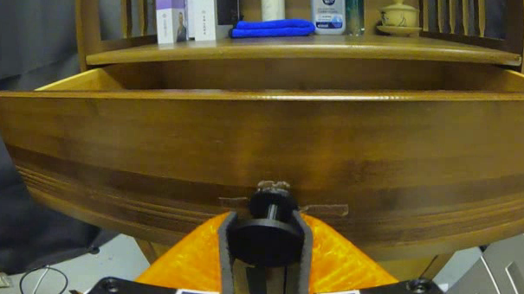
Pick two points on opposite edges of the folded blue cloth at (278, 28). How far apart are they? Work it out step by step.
Real size ≈ 13.7 cm
Edges: (230, 30), (315, 27)
Apparent size = √((315 - 230)² + (30 - 27)²) = 85 px
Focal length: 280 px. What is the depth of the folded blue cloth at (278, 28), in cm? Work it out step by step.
Depth = focal length · real size / apparent size = 280 · 13.7 / 85 = 45.1 cm
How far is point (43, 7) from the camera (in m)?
0.610
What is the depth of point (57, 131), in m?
0.167
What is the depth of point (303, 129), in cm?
14.9
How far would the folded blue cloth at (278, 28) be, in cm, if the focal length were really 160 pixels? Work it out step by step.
Depth = focal length · real size / apparent size = 160 · 13.7 / 85 = 25.8 cm
